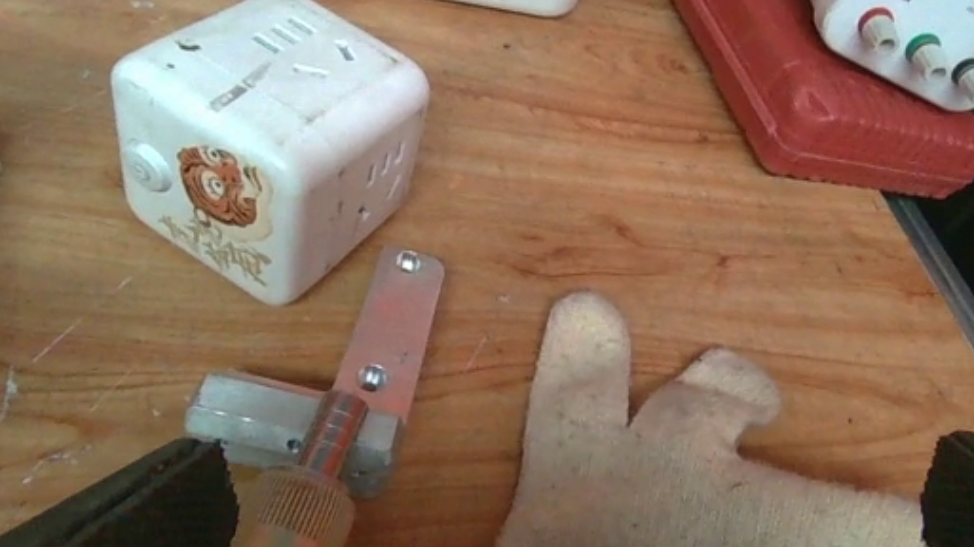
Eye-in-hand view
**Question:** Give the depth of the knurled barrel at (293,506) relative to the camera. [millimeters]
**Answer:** The distance between the lens and the knurled barrel at (293,506) is 139 millimeters.

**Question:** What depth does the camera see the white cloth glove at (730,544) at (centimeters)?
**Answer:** The camera is separated from the white cloth glove at (730,544) by 16.4 centimeters.

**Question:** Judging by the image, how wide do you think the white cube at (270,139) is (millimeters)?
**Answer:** To fit around the white cube at (270,139), the fingers should spread 77 millimeters.

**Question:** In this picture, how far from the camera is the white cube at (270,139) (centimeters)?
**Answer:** The white cube at (270,139) is at a depth of 16.5 centimeters.

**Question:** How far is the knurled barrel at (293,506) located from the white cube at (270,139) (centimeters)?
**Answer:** The 3D distance between the knurled barrel at (293,506) and the white cube at (270,139) comes to 7.8 centimeters.

